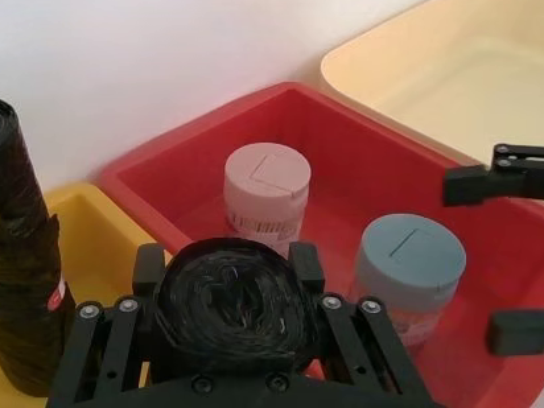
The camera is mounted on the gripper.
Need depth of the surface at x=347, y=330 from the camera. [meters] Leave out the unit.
0.146
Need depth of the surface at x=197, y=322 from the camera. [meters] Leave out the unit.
0.138
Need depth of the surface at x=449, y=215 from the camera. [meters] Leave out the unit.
0.345
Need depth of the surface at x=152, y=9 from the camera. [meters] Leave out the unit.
0.286
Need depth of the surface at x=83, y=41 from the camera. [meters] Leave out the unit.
0.262
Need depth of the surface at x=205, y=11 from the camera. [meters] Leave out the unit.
0.316
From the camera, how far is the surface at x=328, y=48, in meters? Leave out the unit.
0.436
